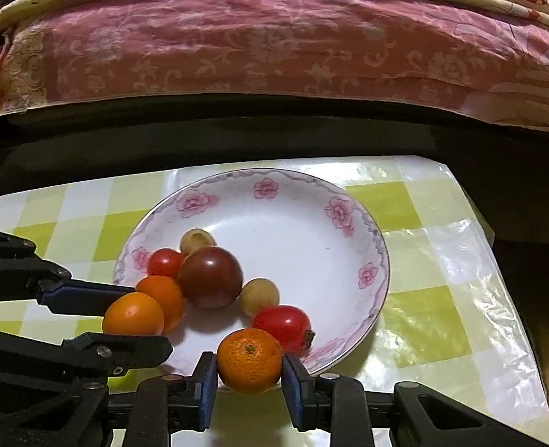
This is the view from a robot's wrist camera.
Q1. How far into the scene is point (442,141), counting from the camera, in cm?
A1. 33.0 cm

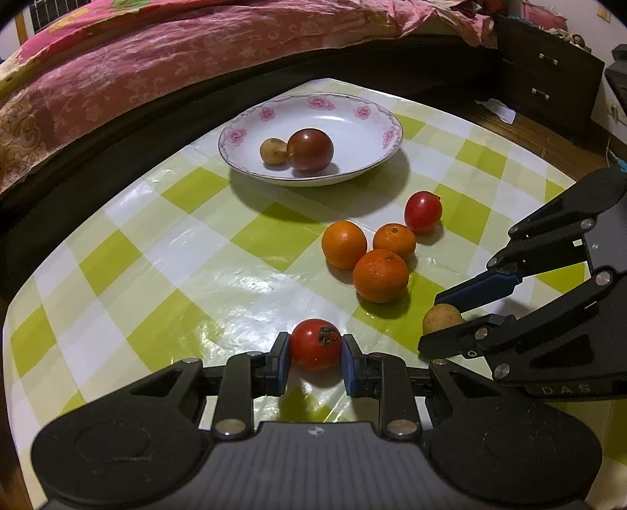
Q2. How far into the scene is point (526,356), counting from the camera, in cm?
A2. 8.1 cm

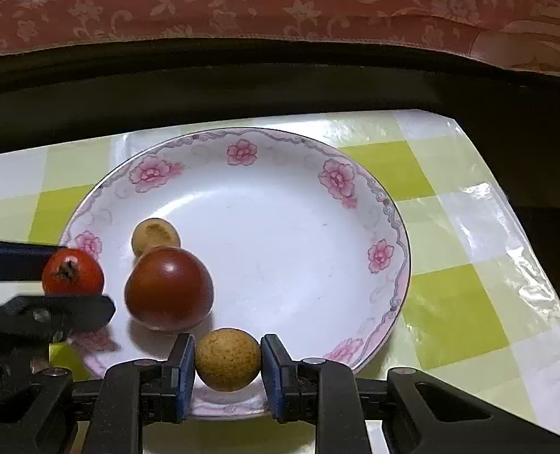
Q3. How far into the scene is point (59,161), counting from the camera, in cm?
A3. 28.8 cm

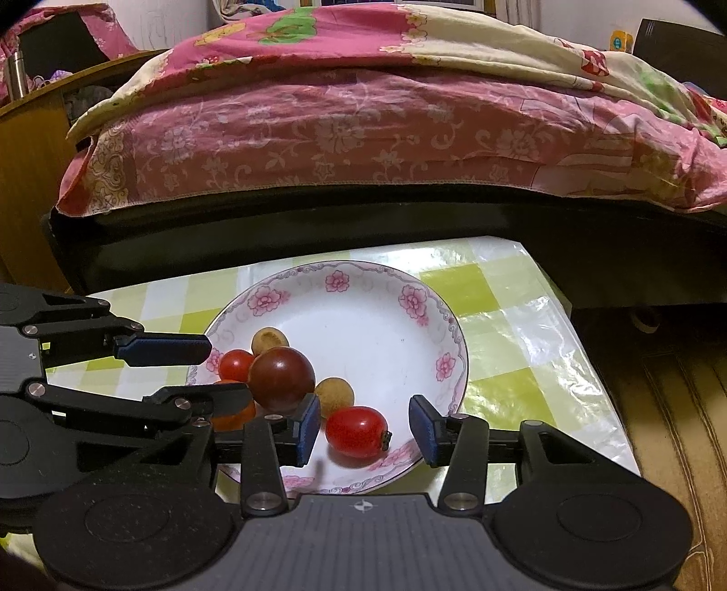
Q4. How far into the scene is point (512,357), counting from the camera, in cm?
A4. 22.4 cm

